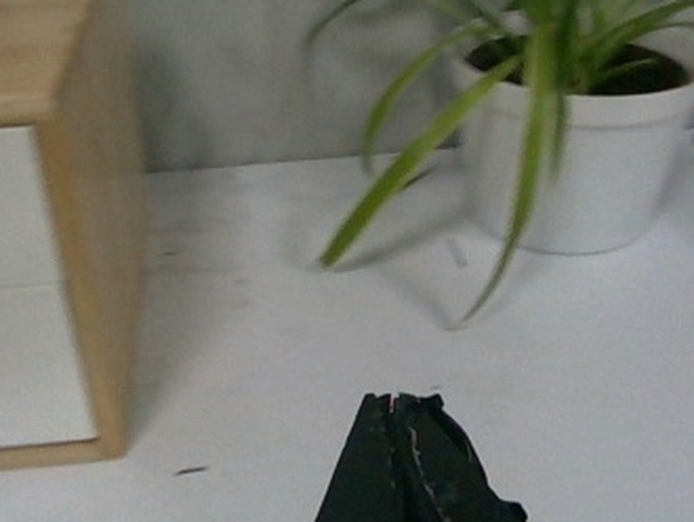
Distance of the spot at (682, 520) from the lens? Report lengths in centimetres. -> Approx. 43.4 cm
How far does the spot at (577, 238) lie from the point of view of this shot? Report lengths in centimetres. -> Approx. 62.0 cm
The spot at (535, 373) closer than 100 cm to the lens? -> Yes
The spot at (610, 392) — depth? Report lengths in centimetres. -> Approx. 50.9 cm
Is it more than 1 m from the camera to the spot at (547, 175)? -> No
